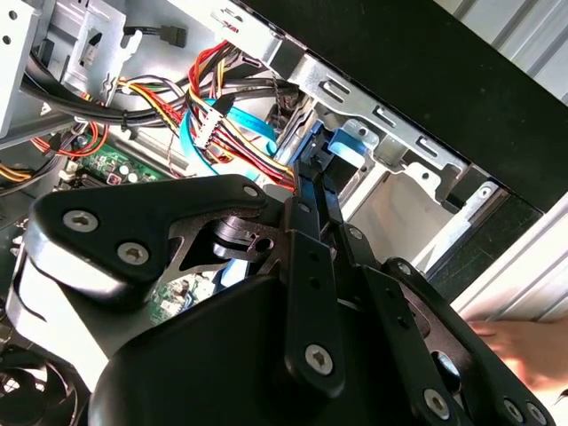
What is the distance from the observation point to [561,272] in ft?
1.175

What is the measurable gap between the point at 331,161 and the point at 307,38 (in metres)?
0.057

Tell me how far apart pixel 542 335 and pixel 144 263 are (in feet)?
1.484

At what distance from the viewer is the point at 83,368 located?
6.8 centimetres

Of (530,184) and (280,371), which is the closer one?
(280,371)

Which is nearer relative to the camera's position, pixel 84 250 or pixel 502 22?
pixel 84 250

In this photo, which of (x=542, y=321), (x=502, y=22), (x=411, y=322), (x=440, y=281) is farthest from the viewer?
(x=542, y=321)

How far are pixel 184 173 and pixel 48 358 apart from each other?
236mm

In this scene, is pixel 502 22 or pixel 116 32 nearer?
pixel 116 32

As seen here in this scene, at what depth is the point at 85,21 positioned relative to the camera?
226 mm

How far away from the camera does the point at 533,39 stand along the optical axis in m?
0.276

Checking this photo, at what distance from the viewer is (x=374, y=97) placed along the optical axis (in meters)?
0.135

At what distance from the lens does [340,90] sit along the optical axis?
13.5 centimetres

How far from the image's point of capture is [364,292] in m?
0.097

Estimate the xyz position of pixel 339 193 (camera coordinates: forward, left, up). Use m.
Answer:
(0.169, -0.027, 0.009)

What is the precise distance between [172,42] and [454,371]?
28.9 cm

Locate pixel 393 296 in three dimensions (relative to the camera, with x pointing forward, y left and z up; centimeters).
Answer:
(9.6, -3.0, -2.4)

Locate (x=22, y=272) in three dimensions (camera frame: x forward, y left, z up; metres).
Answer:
(0.074, 0.055, -0.013)

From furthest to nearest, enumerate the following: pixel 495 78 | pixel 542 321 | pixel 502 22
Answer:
pixel 542 321, pixel 502 22, pixel 495 78

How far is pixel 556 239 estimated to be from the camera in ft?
1.130

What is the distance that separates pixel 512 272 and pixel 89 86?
421 millimetres

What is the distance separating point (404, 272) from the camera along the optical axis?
12.0 cm

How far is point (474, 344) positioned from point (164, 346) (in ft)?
0.283
